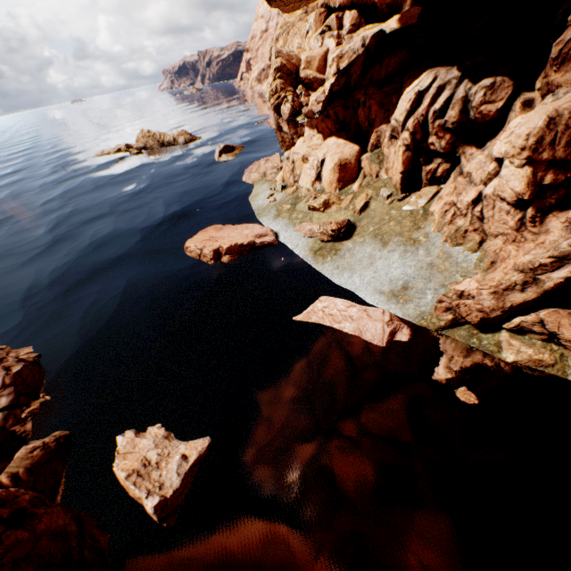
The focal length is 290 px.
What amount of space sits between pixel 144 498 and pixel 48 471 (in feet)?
10.9

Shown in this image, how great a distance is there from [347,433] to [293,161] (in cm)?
1625

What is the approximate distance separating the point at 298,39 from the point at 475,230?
78.0 m

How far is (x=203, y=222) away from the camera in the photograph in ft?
63.9

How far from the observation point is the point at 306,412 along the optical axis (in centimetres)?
824

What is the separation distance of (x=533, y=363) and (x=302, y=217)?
39.1 ft

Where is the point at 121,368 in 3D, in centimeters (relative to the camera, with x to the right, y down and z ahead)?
(-611, 308, 1065)

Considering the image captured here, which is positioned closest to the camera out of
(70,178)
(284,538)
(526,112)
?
(284,538)

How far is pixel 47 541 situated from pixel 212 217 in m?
17.3

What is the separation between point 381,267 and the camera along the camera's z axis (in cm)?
1170

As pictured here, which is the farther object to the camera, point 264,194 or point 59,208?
point 59,208

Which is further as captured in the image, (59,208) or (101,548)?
(59,208)

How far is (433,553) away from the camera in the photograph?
567 centimetres

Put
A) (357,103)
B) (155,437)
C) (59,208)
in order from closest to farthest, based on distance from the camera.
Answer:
(155,437)
(357,103)
(59,208)

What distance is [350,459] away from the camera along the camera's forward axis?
23.5ft

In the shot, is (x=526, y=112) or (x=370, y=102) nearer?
(x=526, y=112)

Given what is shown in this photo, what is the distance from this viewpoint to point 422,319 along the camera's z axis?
1004 cm

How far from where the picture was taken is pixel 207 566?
604 centimetres

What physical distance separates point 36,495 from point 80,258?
50.5 ft

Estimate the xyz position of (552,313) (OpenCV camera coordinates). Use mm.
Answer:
(7480, 787, 7992)

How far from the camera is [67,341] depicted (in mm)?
12266

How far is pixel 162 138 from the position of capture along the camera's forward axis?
4094 cm

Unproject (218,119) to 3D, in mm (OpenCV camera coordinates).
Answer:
(-12984, -32073, 55031)
